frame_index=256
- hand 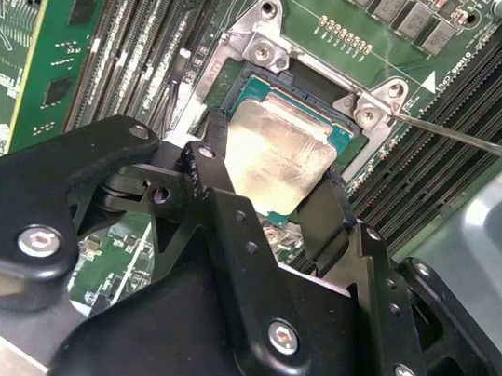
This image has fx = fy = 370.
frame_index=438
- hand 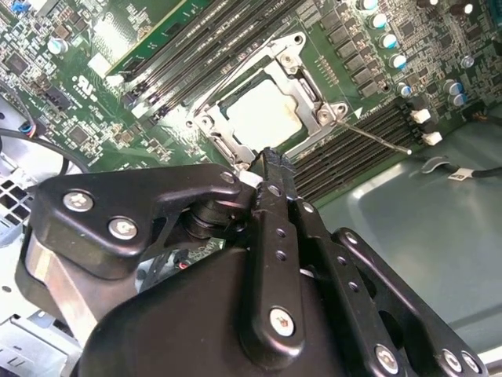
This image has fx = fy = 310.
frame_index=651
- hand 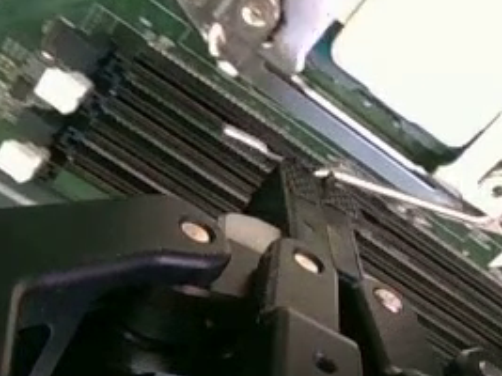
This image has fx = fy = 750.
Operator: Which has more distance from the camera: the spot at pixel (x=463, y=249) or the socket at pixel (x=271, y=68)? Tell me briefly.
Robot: I think the spot at pixel (x=463, y=249).
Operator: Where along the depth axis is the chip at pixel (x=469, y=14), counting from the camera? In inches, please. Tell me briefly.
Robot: 6.0 inches, roughly.
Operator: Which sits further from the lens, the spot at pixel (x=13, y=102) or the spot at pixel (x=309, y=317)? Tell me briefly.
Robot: The spot at pixel (x=13, y=102) is further away.
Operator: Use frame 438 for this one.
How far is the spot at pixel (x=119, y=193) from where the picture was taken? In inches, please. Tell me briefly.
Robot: The spot at pixel (x=119, y=193) sits about 3.1 inches away.
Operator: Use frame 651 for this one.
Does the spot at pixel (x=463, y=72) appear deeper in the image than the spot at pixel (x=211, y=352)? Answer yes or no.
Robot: yes
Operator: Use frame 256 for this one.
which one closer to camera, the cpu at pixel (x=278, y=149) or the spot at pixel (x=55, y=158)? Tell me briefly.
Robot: That's the spot at pixel (x=55, y=158).
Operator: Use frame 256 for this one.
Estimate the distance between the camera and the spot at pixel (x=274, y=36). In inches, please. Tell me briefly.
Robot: 5.0 inches or so.
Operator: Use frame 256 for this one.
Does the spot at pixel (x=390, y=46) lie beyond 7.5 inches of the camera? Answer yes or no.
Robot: no
